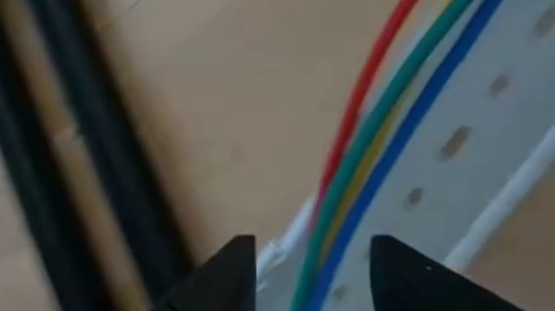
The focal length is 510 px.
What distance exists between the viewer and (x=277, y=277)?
0.21 meters

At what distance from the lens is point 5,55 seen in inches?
10.75

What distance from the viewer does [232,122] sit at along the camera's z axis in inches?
8.83

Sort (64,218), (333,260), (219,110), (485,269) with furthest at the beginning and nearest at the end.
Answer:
(64,218)
(219,110)
(333,260)
(485,269)

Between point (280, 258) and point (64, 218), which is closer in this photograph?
point (280, 258)

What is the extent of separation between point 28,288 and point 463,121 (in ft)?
0.80

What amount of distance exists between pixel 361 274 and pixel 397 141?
54 millimetres

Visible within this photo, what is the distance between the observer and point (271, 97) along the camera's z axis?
0.22m

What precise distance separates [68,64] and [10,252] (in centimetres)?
12.1

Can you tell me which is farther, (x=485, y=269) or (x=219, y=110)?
(x=219, y=110)

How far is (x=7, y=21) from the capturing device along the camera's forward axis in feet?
0.92

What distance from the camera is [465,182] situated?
18.4 cm

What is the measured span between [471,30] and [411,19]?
0.072 ft

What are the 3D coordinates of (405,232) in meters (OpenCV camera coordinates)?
(0.049, 0.029, 0.193)

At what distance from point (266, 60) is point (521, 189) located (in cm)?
11.2

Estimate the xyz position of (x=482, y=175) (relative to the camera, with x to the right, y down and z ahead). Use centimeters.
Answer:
(7.3, 0.7, 18.2)

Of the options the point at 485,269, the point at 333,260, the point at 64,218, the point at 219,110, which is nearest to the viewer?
the point at 485,269

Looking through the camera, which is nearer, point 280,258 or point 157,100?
point 280,258

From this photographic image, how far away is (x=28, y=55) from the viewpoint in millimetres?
274

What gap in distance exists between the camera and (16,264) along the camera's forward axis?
0.927ft

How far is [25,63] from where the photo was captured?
27.5cm

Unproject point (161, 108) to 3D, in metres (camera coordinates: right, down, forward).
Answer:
(-0.055, -0.022, 0.240)

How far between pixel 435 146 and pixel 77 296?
0.18 m
